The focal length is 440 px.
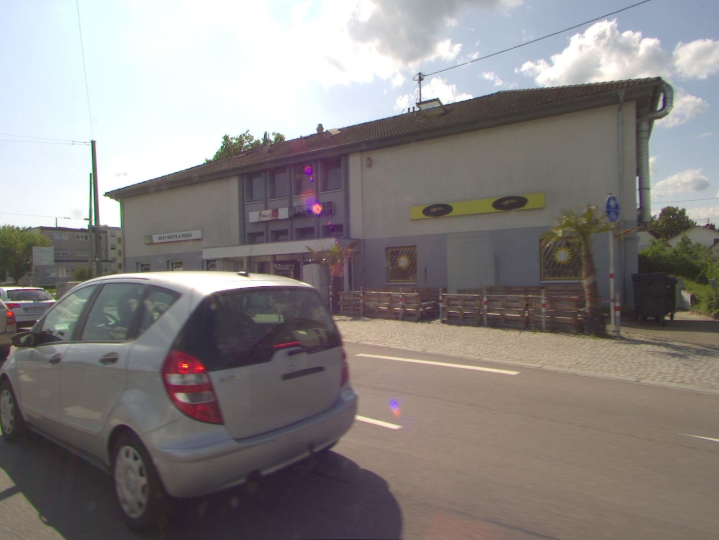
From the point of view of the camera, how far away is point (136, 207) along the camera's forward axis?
1070 inches

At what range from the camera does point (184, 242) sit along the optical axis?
2492 centimetres

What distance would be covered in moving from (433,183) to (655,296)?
850 centimetres

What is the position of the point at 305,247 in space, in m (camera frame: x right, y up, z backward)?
(-2.25, 0.90, -18.14)

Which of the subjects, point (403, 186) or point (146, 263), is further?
point (146, 263)

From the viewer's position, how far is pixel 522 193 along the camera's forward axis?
15.9 meters

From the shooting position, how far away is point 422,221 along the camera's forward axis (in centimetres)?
1775

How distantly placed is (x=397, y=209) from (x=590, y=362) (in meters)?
11.4

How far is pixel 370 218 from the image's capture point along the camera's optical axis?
18.9m

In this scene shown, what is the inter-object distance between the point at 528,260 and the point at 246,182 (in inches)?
556

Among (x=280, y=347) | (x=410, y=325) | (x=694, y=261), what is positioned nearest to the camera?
(x=280, y=347)

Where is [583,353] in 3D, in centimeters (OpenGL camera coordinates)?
(435, -155, -866)

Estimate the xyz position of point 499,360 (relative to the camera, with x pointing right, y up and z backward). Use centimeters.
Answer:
(265, -165, -841)

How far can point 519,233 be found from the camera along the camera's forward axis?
52.3ft

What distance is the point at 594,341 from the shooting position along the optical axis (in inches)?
374

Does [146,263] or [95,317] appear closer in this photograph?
[95,317]

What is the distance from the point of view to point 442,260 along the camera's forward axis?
1735cm

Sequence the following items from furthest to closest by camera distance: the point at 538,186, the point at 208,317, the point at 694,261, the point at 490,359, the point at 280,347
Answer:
the point at 694,261, the point at 538,186, the point at 490,359, the point at 280,347, the point at 208,317

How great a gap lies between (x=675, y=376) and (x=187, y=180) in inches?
914

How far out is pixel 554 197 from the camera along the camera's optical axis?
15.4m

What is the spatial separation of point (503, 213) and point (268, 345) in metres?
13.7

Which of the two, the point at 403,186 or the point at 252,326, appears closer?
the point at 252,326

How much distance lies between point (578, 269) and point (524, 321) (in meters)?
5.28
